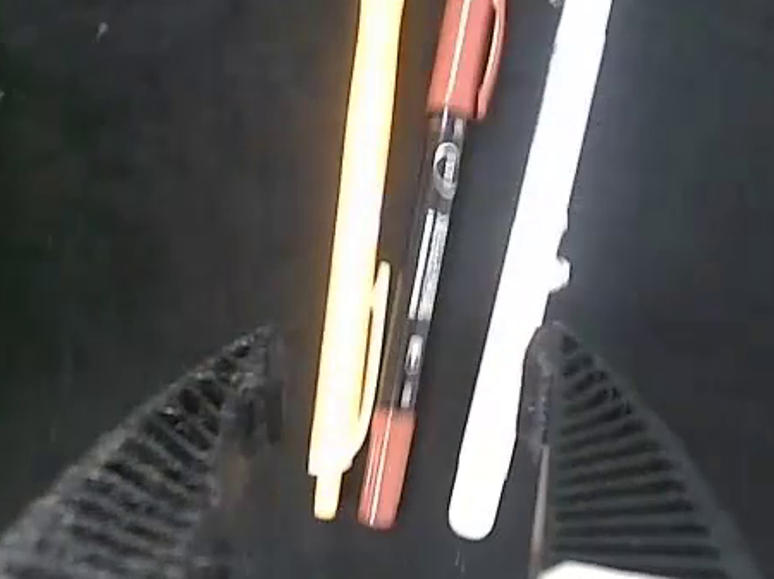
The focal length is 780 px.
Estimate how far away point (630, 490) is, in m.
0.092
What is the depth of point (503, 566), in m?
0.196
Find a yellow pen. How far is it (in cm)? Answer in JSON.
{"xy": [360, 219], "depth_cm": 19.1}
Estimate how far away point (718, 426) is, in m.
0.205
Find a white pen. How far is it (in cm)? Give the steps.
Pixel: (535, 219)
Edge pixels: (506, 250), (570, 265)
Size in pixels = √((570 - 506)² + (265 - 250)²) = 66 px
Physical size ≈ 1.8 cm
Depth = focal length · physical size / size in pixels = 780 · 1.8 / 66 = 21.3 cm
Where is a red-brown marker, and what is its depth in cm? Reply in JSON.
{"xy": [436, 195], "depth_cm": 19.8}
